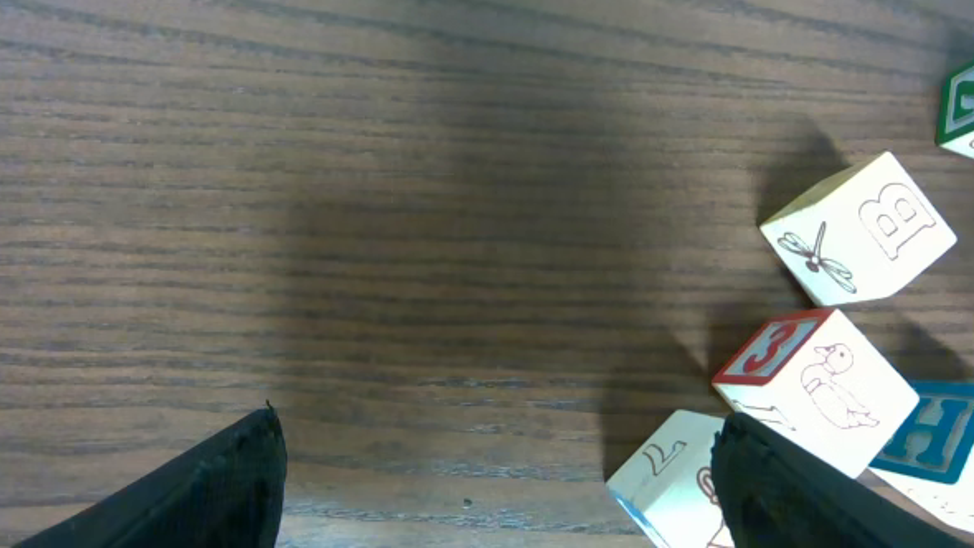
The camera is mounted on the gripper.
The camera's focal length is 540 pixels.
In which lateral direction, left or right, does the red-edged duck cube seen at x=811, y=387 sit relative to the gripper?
right

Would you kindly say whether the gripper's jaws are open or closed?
The gripper's jaws are open.

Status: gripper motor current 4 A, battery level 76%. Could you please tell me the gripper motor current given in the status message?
The gripper motor current is 4 A.

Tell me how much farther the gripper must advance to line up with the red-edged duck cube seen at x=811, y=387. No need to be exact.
34 mm

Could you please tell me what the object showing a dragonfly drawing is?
A toy alphabet block

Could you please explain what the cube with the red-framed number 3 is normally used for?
It is normally used by children for stacking and for learning letters and numbers.

